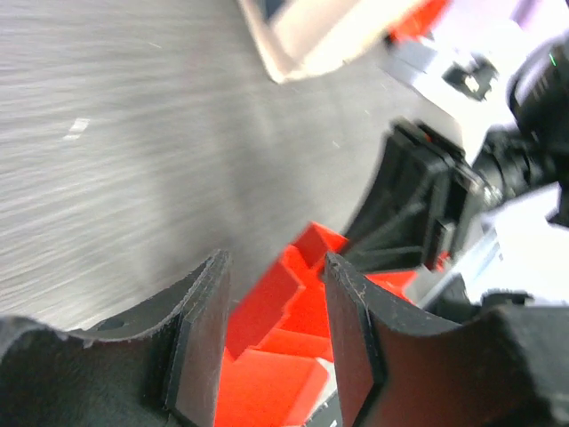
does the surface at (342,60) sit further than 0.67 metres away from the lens No
